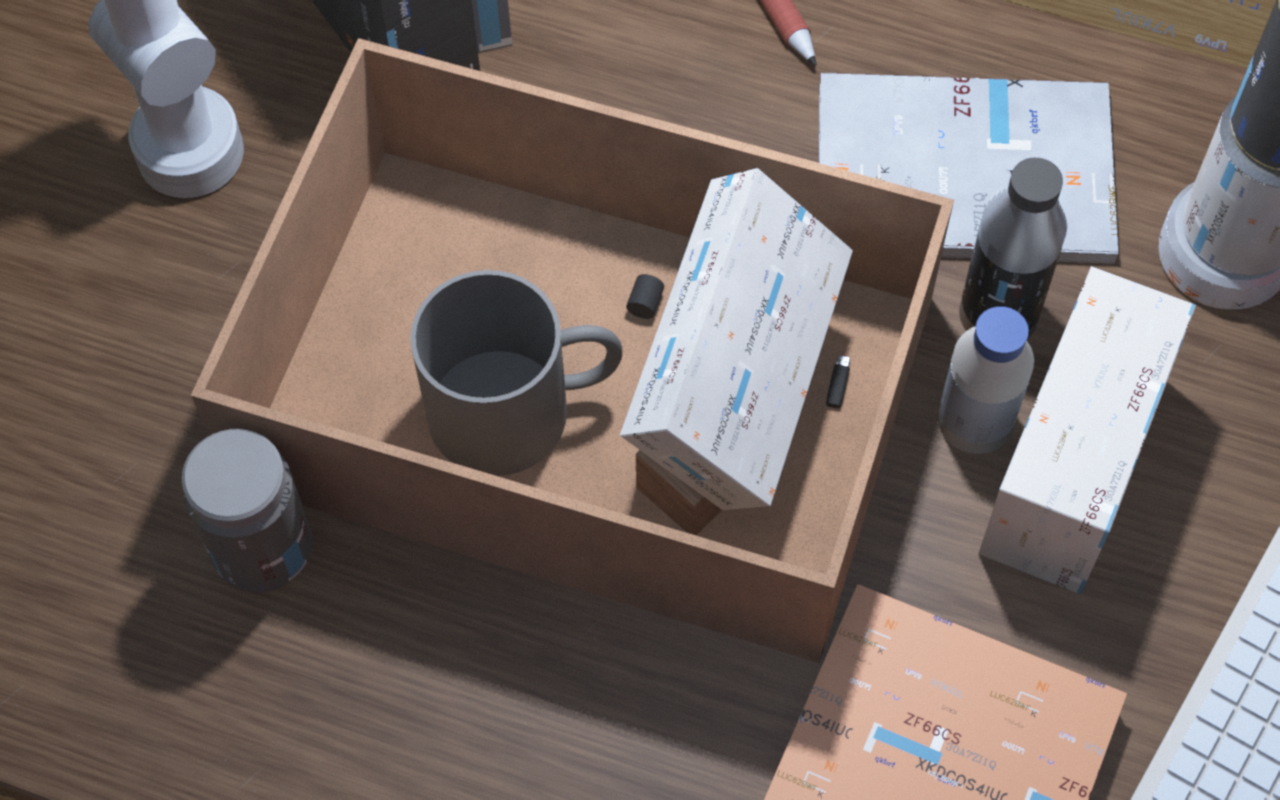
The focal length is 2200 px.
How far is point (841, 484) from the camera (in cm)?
135.1
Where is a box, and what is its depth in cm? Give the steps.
Location: (738, 342)
Endpoints: (689, 485), (792, 198)
Size in the image = √((792 - 689)² + (485 - 198)²) = 305 px
Physical size ≈ 18.4 cm
Depth = focal length · physical size / size in the image = 2200 · 18.4 / 305 = 132.7 cm
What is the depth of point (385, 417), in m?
1.37
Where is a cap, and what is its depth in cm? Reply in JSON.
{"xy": [645, 296], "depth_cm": 139.0}
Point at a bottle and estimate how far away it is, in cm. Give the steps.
Location: (1017, 245)
Endpoints: (976, 237), (1058, 257)
Size in the image = √((1058 - 976)² + (257 - 237)²) = 84 px
Physical size ≈ 5.0 cm
Depth = focal length · physical size / size in the image = 2200 · 5.0 / 84 = 131.0 cm
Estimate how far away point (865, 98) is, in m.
1.47
